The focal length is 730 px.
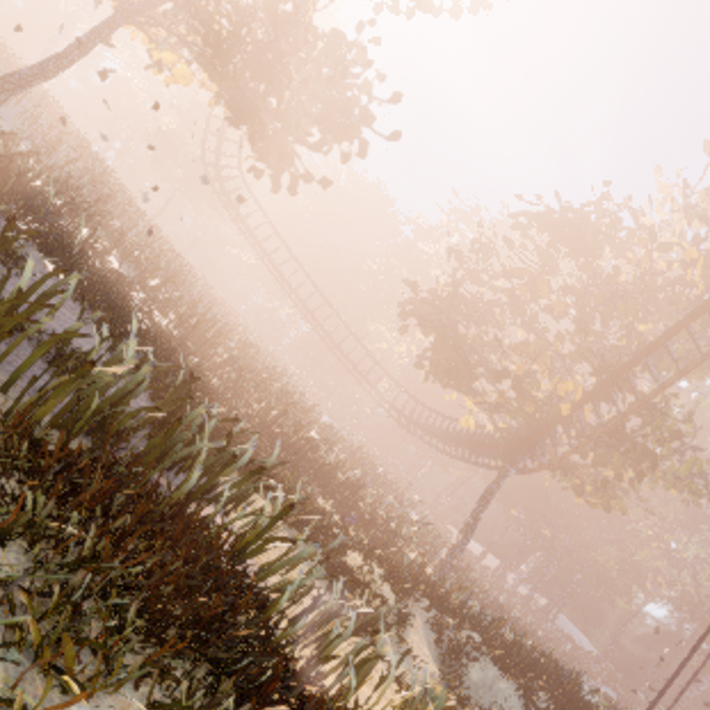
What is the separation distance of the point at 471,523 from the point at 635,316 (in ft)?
38.2

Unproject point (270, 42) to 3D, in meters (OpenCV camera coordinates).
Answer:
(-2.08, -7.39, 19.68)

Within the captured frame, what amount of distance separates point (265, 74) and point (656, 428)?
1861 cm

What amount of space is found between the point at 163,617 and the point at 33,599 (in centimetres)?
130

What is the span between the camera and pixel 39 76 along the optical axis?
2140 cm

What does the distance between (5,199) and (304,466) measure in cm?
1142

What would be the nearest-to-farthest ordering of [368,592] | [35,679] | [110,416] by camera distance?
[35,679] → [110,416] → [368,592]

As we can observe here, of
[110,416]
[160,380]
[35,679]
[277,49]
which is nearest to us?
[35,679]

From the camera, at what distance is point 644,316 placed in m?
31.8

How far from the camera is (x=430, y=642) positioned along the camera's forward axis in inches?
693

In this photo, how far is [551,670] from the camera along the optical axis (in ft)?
70.8

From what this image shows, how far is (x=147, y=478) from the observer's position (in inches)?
257

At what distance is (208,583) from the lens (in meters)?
5.69

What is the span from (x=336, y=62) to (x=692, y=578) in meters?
73.2

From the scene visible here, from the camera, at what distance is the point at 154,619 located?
4502 millimetres

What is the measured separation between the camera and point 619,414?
27606 millimetres

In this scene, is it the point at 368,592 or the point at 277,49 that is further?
the point at 277,49

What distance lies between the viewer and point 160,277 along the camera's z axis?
34.2 metres

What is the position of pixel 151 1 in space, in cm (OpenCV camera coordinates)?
(-557, -934, 2215)

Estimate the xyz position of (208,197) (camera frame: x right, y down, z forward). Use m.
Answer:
(-10.75, -10.87, 56.79)

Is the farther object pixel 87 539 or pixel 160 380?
pixel 160 380

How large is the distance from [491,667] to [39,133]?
2706cm
